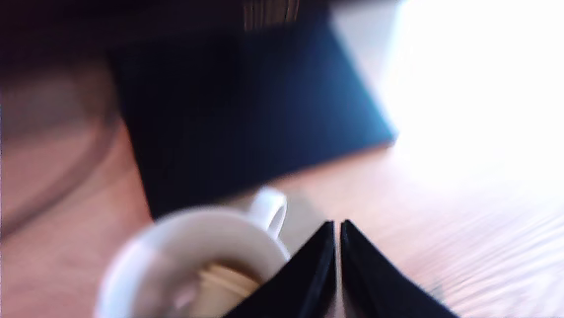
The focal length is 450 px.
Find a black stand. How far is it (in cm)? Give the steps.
Pixel: (229, 112)
Opposite edges: (130, 136), (353, 71)
Size in the image = √((353 - 130)² + (136 - 71)²) = 232 px
Real size ≈ 18.4 cm
Distance = focal length · real size / size in the image = 450 · 18.4 / 232 = 35.7 cm
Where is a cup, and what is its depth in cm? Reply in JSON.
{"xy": [150, 282], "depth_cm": 22.5}
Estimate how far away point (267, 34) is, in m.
0.40
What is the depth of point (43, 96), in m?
0.34
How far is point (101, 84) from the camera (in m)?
0.36
